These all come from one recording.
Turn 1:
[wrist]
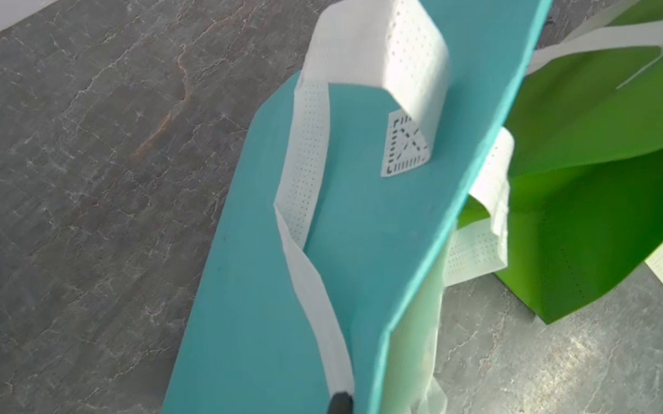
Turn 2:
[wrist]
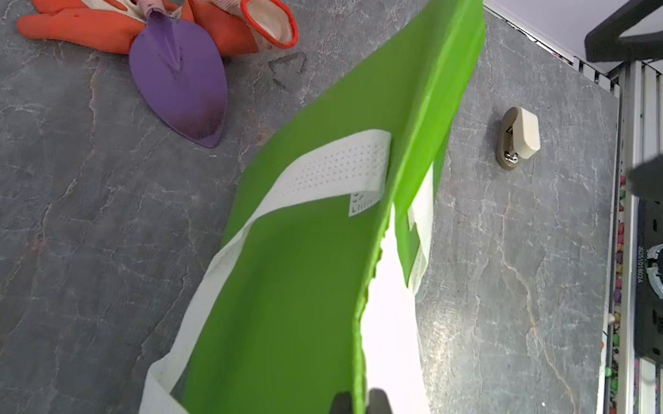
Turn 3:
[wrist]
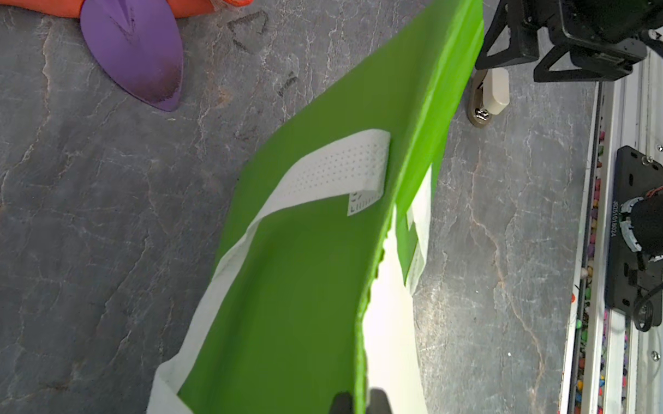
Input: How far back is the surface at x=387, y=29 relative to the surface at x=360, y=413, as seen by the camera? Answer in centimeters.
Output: about 32.2 centimetres
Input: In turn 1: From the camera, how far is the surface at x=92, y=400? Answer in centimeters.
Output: about 29.5 centimetres
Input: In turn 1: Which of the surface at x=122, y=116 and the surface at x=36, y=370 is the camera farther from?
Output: the surface at x=122, y=116
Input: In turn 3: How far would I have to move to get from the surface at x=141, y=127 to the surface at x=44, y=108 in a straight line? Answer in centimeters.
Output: about 6.9 centimetres
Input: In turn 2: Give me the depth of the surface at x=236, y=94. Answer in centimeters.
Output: about 34.3 centimetres
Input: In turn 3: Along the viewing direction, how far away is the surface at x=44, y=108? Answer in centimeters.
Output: about 29.9 centimetres
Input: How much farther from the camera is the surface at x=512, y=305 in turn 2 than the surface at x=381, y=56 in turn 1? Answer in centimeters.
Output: 27.2 centimetres
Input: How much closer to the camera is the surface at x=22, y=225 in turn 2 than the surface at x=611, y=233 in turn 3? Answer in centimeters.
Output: 13.7 centimetres
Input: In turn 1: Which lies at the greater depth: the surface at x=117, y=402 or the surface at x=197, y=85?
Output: the surface at x=197, y=85
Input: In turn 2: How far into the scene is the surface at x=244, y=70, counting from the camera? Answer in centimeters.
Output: about 35.2 centimetres
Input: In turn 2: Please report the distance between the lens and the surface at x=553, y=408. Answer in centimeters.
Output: about 33.4 centimetres
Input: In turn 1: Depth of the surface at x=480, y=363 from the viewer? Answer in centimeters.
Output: about 30.6 centimetres
